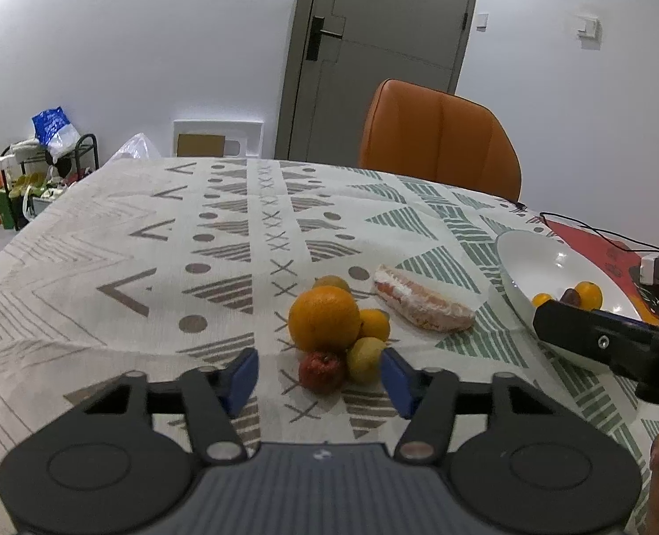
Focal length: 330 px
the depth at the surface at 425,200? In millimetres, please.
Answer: Somewhere near 420 mm.
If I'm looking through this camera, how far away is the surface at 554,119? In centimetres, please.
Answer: 88.9 cm.
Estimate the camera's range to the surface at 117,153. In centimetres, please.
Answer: Approximately 124.5 cm.
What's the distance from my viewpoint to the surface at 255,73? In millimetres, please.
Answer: I'd say 1342 mm.
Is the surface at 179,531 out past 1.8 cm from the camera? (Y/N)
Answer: Y
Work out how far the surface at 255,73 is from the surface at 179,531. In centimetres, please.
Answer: Estimated: 165.9 cm.
